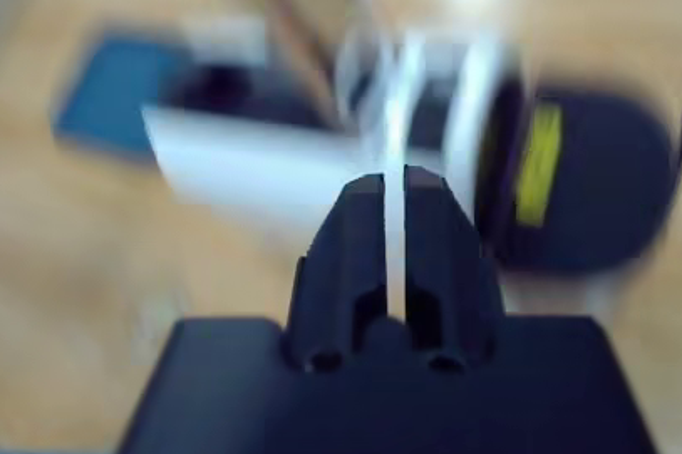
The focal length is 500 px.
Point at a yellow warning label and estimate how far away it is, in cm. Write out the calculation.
Pixel: (545, 134)
Edge pixels: (525, 225), (553, 106)
Apparent span = √((553 − 525)² + (225 − 106)²) = 122 px
True span ≈ 6.2 cm
Distance from the camera = focal length × true span ÷ apparent span = 500 × 6.2 ÷ 122 = 25.4 cm
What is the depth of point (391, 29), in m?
0.527
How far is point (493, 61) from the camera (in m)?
0.208
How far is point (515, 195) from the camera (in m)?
0.237
